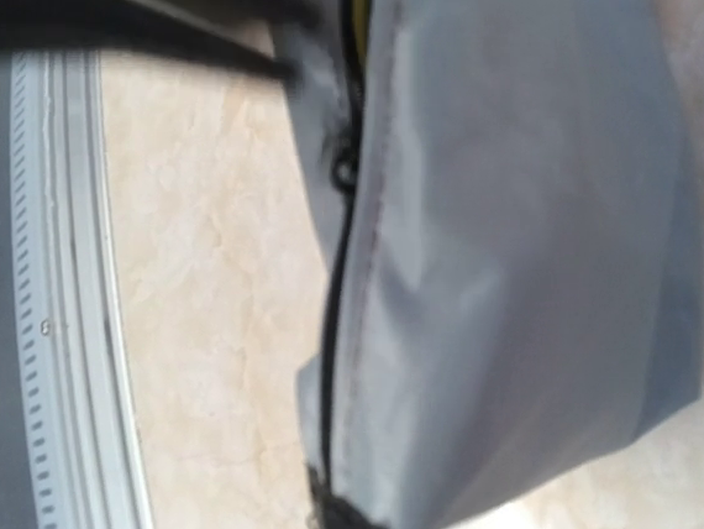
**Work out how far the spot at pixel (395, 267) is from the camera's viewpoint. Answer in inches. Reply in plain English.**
From where the picture was taken, the spot at pixel (395, 267) is about 3.4 in away.

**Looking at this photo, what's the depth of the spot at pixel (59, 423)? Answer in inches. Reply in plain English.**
From the lens, the spot at pixel (59, 423) is about 14.1 in away.

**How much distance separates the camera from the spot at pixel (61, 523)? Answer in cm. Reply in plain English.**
Looking through the camera, the spot at pixel (61, 523) is about 34.9 cm away.

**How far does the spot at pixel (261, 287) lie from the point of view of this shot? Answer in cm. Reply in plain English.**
Seen from the camera, the spot at pixel (261, 287) lies at a depth of 26.7 cm.

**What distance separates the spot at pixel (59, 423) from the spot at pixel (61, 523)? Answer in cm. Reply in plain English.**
The direct distance between the spot at pixel (59, 423) and the spot at pixel (61, 523) works out to 6.2 cm.

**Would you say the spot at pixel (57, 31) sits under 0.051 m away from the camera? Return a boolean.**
False

